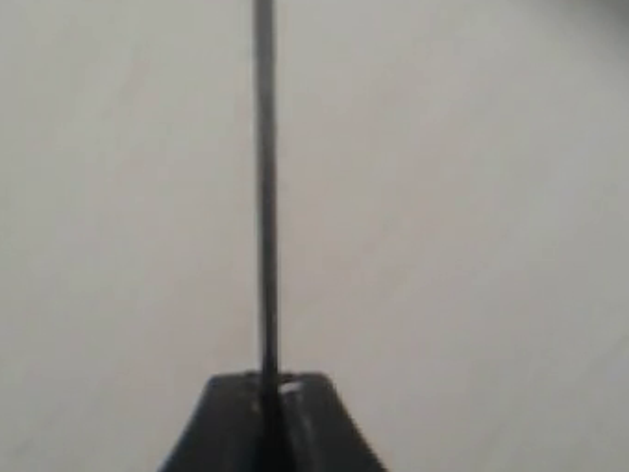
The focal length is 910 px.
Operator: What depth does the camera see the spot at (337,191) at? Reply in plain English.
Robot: 18.7 centimetres.
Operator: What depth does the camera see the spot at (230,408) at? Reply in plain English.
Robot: 10.4 centimetres.
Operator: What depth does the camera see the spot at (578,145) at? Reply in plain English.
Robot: 17.0 centimetres.
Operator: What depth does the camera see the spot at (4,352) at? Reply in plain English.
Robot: 21.4 centimetres.
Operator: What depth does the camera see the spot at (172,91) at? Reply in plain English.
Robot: 20.8 centimetres.
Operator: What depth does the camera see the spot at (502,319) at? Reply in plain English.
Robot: 17.0 centimetres.
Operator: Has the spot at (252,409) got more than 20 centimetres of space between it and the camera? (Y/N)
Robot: N
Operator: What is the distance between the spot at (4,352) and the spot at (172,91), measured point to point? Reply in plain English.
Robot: Somewhere around 7.4 centimetres.
